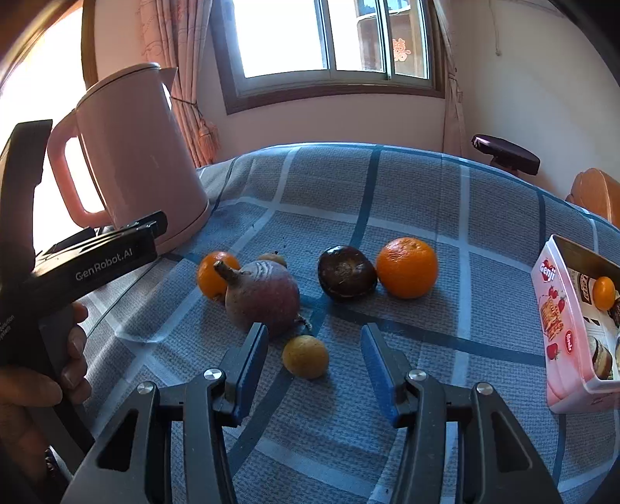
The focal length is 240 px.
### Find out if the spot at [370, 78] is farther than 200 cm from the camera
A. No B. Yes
A

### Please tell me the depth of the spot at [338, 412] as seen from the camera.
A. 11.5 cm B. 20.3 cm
A

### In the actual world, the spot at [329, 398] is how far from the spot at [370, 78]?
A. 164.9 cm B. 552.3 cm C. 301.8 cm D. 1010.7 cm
A

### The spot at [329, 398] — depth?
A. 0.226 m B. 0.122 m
B

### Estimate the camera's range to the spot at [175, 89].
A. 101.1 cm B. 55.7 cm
B

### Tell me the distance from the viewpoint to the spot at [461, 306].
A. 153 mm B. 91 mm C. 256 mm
A

